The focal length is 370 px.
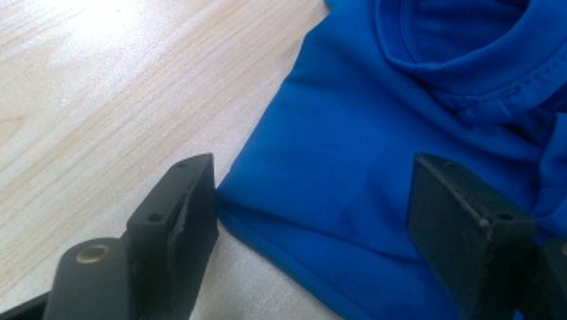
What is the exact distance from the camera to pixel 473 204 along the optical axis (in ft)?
0.232

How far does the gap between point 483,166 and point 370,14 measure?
6.3 centimetres

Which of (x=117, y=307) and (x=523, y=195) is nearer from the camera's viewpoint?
(x=117, y=307)

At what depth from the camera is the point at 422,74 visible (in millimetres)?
108

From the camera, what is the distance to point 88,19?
14.7 cm

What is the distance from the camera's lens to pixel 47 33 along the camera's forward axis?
143mm

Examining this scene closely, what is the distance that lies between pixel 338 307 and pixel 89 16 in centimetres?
14.3

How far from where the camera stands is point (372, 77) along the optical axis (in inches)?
4.66

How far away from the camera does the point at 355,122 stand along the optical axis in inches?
4.45

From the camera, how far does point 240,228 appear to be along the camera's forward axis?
0.097 m

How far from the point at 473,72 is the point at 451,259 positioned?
0.178 feet

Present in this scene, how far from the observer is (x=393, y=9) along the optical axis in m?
0.127

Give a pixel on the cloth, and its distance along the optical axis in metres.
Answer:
(447,64), 0.103 metres

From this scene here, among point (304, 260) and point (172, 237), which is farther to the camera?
point (304, 260)

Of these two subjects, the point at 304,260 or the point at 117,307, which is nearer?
the point at 117,307

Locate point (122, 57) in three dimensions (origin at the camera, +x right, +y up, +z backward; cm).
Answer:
(-6.1, 3.9, -13.9)

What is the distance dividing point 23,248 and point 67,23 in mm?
90

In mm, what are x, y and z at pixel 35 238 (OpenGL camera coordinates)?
(-73, -23, -108)
